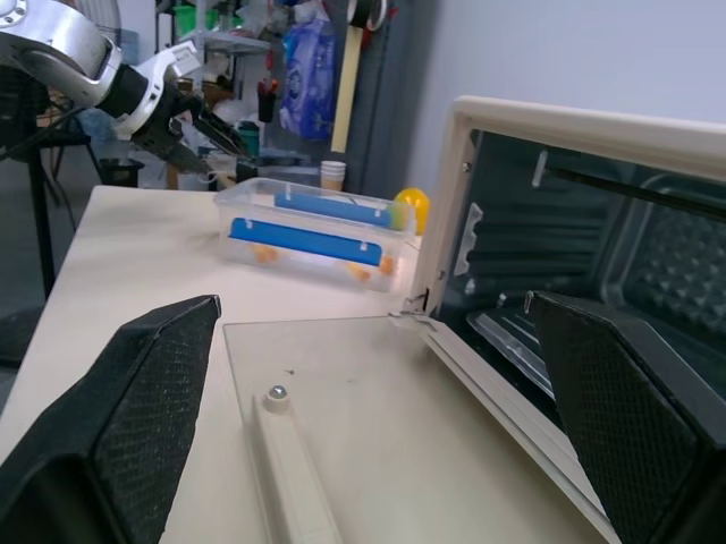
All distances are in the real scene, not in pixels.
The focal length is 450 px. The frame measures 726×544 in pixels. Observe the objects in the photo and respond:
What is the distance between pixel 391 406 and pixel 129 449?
0.833 feet

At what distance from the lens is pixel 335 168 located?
1.143 meters

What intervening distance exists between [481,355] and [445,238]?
0.287ft

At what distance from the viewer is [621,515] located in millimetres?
68

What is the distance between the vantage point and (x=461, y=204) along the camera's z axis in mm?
320

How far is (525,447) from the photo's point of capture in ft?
0.759

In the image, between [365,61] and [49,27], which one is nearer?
[49,27]

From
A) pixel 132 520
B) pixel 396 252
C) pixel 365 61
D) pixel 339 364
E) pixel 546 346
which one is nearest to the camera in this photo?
pixel 132 520

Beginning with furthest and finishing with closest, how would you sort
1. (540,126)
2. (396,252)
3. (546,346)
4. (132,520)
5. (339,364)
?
1. (396,252)
2. (339,364)
3. (540,126)
4. (546,346)
5. (132,520)

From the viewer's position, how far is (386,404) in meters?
0.300

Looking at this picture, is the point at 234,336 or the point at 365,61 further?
the point at 365,61

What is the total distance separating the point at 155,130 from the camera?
44.0cm

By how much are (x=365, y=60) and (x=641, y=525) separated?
115.1 centimetres

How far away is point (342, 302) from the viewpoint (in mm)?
434

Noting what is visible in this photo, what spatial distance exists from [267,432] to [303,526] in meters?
0.058

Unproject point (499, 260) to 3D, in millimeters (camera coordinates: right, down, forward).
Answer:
(112, -9, 351)

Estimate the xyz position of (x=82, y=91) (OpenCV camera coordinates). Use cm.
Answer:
(-24.0, -15.7, 38.6)

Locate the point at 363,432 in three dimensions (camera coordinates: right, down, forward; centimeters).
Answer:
(0.4, 10.0, 27.6)

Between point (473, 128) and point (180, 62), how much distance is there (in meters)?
0.308

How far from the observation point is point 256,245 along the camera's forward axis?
0.452 meters

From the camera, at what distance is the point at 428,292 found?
0.342 m

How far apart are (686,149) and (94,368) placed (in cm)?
21.1
